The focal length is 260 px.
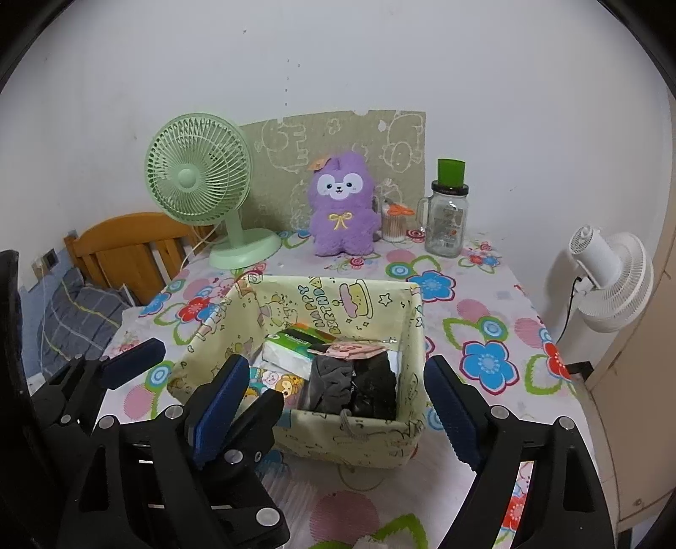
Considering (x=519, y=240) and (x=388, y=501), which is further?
(x=519, y=240)

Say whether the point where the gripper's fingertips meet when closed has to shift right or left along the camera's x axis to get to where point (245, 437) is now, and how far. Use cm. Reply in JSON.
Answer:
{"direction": "left", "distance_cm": 3.5}

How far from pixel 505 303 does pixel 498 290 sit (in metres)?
0.033

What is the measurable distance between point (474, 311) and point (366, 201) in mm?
286

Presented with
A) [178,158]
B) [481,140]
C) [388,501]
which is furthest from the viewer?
[481,140]

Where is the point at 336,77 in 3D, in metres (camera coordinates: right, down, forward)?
(0.001, -0.450, 0.418)

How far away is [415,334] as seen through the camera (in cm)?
19.9

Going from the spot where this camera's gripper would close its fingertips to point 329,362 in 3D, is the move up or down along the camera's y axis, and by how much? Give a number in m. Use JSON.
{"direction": "down", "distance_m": 0.025}

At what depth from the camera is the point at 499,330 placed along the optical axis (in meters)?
0.309

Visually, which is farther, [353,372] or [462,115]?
[462,115]

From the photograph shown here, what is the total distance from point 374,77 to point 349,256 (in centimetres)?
39.7

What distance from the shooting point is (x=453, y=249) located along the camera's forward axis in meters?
0.457

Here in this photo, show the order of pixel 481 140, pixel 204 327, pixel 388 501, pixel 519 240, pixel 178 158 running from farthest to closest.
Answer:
1. pixel 519 240
2. pixel 481 140
3. pixel 178 158
4. pixel 204 327
5. pixel 388 501

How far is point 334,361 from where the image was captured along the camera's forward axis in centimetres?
21.4

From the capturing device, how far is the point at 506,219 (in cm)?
54.2

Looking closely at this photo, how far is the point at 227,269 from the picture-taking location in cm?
50.8

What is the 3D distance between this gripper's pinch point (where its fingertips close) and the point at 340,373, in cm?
8.5

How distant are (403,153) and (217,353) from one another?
52.4 cm

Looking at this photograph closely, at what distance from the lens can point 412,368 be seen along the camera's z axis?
0.579ft

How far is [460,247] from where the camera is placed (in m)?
0.462

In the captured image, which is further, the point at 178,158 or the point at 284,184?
the point at 284,184

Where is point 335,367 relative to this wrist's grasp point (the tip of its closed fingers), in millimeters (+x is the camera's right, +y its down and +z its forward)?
(-2, 29, 83)

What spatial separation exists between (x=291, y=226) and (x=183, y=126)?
0.375m

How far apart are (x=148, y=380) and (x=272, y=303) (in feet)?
0.725

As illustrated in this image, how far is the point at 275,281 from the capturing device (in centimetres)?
27.5

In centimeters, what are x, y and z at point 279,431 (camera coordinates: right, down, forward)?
(-4.1, 10.2, 16.4)

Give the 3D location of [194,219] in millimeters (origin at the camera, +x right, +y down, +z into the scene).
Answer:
(-265, -131, 425)
